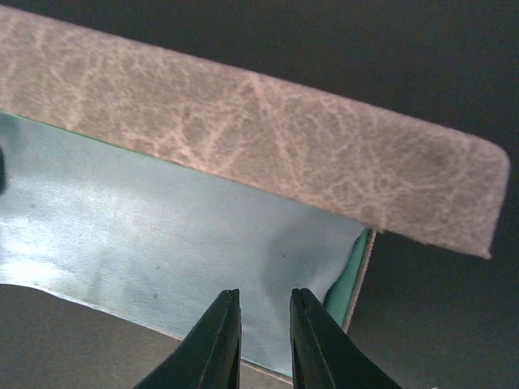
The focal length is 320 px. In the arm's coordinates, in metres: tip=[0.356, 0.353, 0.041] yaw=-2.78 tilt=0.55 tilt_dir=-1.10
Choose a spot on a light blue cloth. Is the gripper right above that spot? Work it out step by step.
Light blue cloth: at (135, 237)
Going straight down, the gripper lands at: (269, 289)
Offset right in the picture ~ -0.054 m
Offset up in the picture ~ 0.019 m
Picture right, in the arm's axes = (cos(yaw), sin(yaw)) = (cos(-2.78), sin(-2.78)) = (-0.935, -0.354)
Picture up, in the arm's axes = (-sin(yaw), cos(yaw)) = (0.354, -0.935)
Move = offset right * picture right + offset up * picture up = -0.054 * (-0.935, -0.354) + 0.019 * (0.354, -0.935) = (0.057, 0.001) m
Target = tip + move = (0.356, 0.353) + (0.057, 0.001) = (0.413, 0.354) m
Length of the move = sqrt(0.057**2 + 0.001**2) = 0.057 m
Lined up (within 0.02 m)? 0.057 >= 0.02, so no
